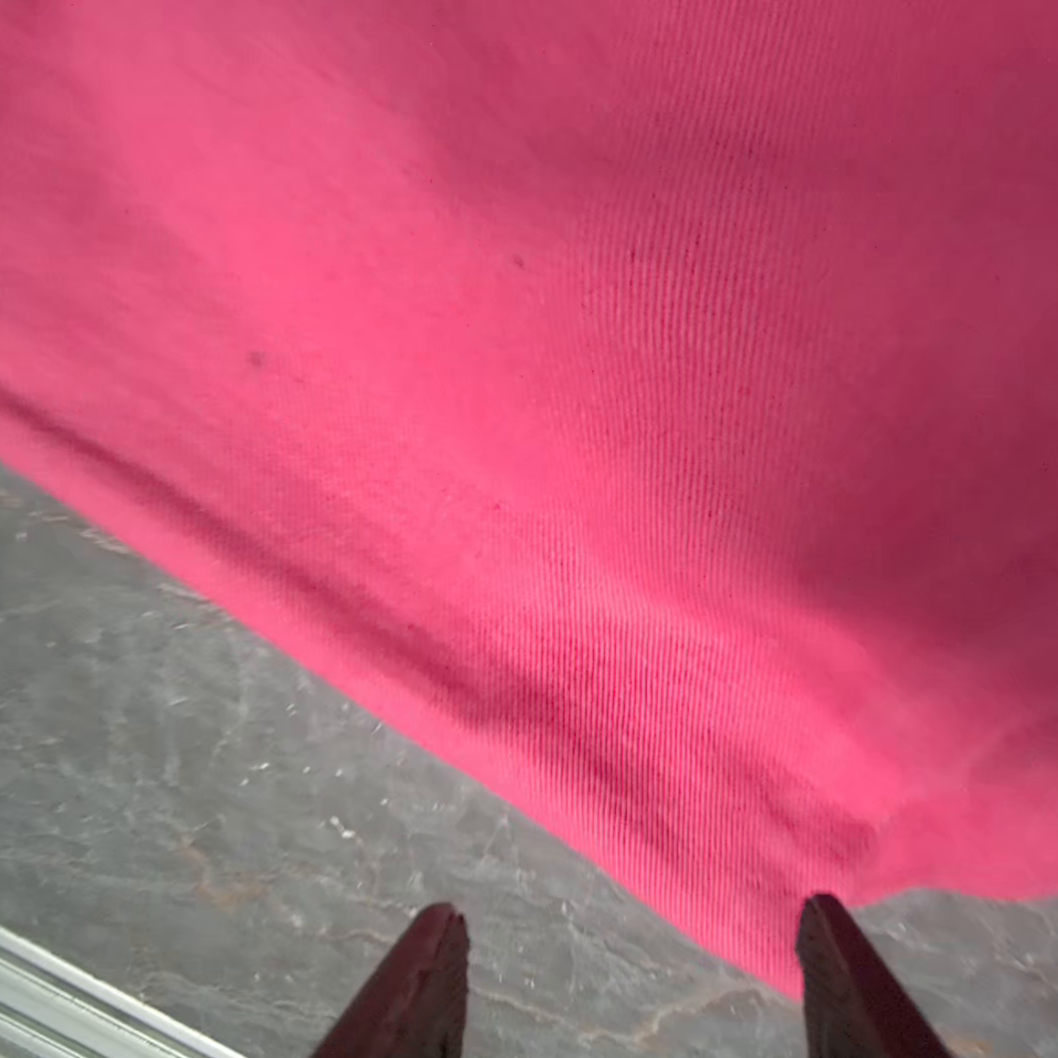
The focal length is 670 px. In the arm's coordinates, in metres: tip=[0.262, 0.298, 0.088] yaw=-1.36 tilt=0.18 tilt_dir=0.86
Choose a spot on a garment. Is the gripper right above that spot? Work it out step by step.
Garment: pixel (720, 415)
Going straight down, the gripper lands at: (665, 722)
Error right in the image ≈ 0.009 m
Error up in the image ≈ 0.067 m
Image right, in the arm's axes = (cos(yaw), sin(yaw)) = (cos(-1.36), sin(-1.36)) = (0.209, -0.978)
Image up, in the arm's axes = (-sin(yaw), cos(yaw)) = (0.978, 0.209)
Move = error right · image right + error up · image up = 0.009 · (0.209, -0.978) + 0.067 · (0.978, 0.209) = (0.067, 0.005) m
Target = tip + move = (0.262, 0.298) + (0.067, 0.005) = (0.329, 0.303) m
Length of the move = √(0.067² + 0.005²) = 0.067 m
Lined up (within 0.02 m)? 0.067 ≥ 0.02, so no
